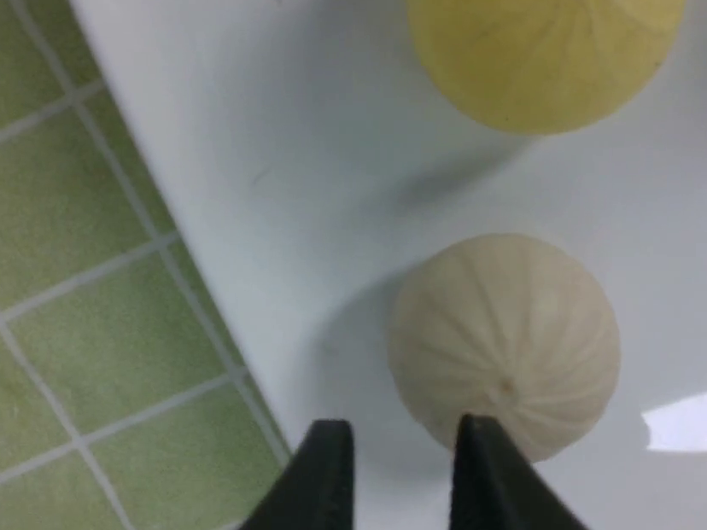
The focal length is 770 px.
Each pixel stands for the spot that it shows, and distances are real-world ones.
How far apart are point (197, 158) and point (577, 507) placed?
0.139 m

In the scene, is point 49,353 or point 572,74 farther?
point 49,353

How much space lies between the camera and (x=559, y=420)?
17.2cm

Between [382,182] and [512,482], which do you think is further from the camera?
[382,182]

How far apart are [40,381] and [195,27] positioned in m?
0.106

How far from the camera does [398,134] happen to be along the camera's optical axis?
0.630 feet

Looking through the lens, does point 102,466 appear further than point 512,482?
Yes

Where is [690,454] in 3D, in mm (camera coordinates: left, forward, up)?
(-92, 208, -52)

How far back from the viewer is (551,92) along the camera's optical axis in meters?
0.152

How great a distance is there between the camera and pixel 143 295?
0.685ft

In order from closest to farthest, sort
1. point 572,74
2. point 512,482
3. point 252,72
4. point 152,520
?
point 512,482
point 572,74
point 252,72
point 152,520

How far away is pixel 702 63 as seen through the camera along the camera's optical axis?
18.7cm

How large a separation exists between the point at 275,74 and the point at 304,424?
0.090 m

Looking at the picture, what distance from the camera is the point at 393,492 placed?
0.207m

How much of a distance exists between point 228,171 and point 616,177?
0.318 feet

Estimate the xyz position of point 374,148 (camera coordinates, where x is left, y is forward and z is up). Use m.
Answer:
(-0.005, 0.193, 0.029)

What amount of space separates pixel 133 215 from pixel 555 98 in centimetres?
11.2

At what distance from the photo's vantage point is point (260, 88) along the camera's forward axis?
18.8 cm

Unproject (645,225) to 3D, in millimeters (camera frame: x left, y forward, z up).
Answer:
(-75, 196, 10)

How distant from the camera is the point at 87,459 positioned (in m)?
0.221

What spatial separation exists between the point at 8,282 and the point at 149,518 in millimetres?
78

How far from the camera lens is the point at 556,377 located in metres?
0.170

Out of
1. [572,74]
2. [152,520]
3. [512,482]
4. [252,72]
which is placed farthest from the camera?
[152,520]
